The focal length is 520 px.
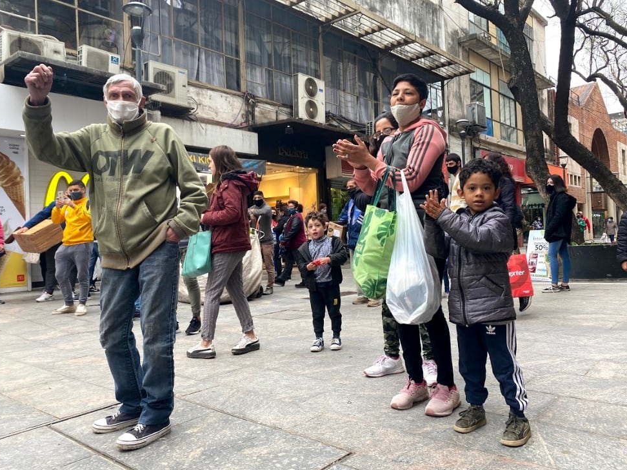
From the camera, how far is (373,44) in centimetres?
1761

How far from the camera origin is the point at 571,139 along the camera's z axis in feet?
35.6

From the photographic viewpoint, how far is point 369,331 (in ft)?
17.8

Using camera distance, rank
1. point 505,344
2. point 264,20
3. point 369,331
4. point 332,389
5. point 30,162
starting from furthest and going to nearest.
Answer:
point 264,20 → point 30,162 → point 369,331 → point 332,389 → point 505,344

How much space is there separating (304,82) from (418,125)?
39.3 feet

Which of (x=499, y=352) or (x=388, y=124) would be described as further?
(x=388, y=124)

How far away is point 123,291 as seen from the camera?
279 centimetres

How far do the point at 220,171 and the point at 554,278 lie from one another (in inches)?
245

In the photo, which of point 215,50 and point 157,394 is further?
point 215,50

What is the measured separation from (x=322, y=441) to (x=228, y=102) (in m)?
11.9

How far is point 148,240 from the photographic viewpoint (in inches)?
108

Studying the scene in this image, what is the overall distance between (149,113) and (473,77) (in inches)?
662

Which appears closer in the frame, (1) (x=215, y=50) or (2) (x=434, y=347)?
(2) (x=434, y=347)

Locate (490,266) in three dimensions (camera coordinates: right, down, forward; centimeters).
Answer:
(89, 16, 262)

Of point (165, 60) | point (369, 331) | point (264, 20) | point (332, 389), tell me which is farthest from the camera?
point (264, 20)

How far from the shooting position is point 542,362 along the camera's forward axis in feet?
12.9

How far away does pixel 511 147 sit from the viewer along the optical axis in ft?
86.2

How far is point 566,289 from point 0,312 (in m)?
8.69

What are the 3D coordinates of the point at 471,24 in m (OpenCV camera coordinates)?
(6.98, -9.33, 23.04)

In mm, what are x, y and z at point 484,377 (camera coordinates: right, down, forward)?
(886, 737, 2694)

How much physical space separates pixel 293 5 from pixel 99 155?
13.0m

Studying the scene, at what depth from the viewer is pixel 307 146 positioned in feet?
53.9

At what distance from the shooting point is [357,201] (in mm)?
3593
